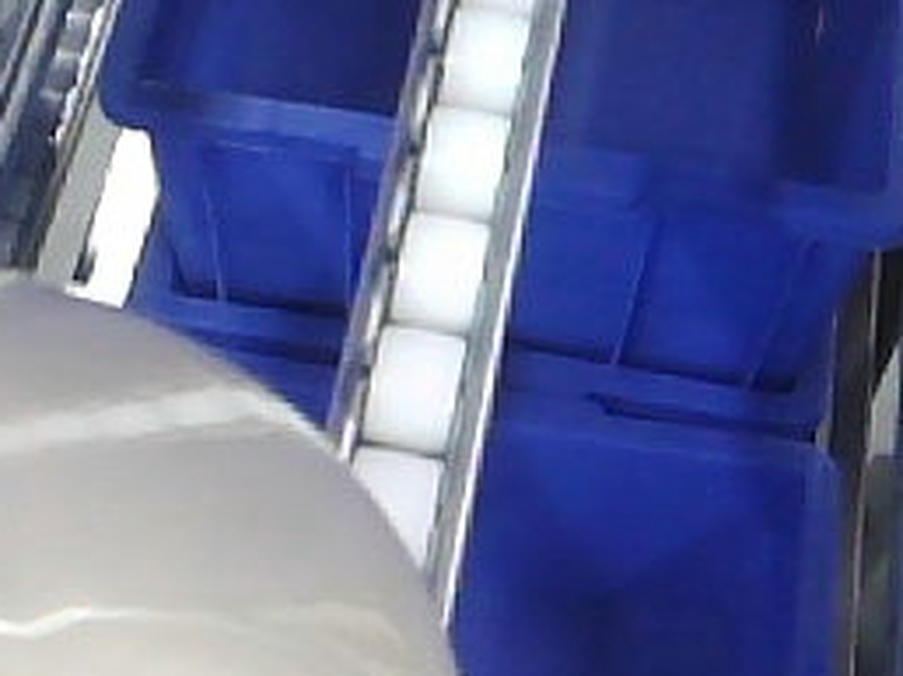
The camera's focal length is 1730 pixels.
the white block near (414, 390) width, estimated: 2 centimeters
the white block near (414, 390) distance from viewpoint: 42 centimeters
